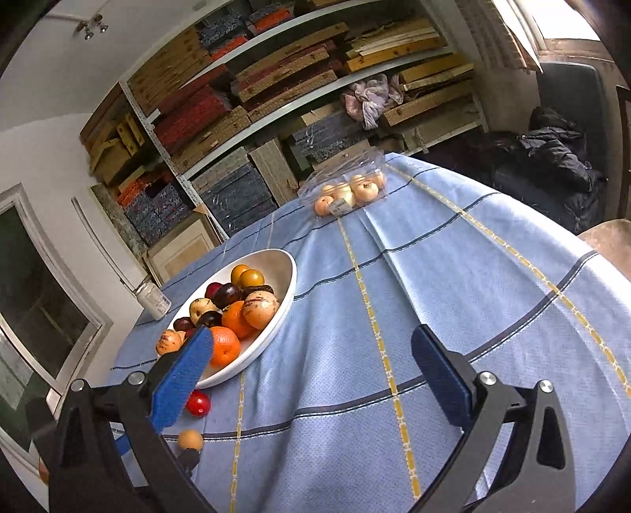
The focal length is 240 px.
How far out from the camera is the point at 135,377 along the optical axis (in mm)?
61

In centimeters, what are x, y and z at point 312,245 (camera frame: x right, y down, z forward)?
(0.0, -2.4, 40.2)

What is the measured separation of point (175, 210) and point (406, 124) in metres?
1.519

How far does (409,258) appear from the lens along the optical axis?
25.7 centimetres

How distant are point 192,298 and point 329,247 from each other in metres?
0.262

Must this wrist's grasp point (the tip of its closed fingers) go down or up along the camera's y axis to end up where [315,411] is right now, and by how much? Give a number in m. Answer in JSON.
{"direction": "down", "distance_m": 0.083}

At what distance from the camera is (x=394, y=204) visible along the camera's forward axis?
0.373 metres

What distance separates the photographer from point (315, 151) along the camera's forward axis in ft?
4.078

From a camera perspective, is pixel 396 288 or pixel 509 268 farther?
pixel 396 288

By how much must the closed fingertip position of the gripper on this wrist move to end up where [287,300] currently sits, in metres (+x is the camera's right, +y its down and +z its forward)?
(-0.027, 0.007, 0.124)

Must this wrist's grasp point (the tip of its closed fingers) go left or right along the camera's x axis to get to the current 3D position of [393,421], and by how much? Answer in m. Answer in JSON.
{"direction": "right", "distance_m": 0.056}

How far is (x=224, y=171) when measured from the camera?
1303 millimetres

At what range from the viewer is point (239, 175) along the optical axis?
131.7 centimetres

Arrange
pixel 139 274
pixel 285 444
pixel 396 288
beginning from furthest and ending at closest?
pixel 139 274, pixel 396 288, pixel 285 444

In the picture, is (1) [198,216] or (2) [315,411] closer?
(2) [315,411]

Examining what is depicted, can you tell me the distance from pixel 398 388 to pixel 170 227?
1.734 meters

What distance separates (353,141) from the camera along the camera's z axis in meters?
1.219

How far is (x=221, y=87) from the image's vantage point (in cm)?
105.9

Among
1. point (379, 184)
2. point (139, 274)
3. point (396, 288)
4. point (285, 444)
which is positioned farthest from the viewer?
point (139, 274)

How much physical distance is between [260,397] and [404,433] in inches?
5.57

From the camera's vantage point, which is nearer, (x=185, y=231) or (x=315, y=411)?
(x=315, y=411)

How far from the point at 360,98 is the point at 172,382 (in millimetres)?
1380

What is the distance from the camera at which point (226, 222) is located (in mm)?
1449

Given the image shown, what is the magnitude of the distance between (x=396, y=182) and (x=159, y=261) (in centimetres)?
157.2

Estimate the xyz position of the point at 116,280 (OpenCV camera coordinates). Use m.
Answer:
(-1.292, 0.136, 1.218)

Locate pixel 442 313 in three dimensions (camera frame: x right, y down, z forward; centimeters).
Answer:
(11.1, 4.6, 18.2)

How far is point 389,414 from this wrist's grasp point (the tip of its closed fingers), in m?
0.092
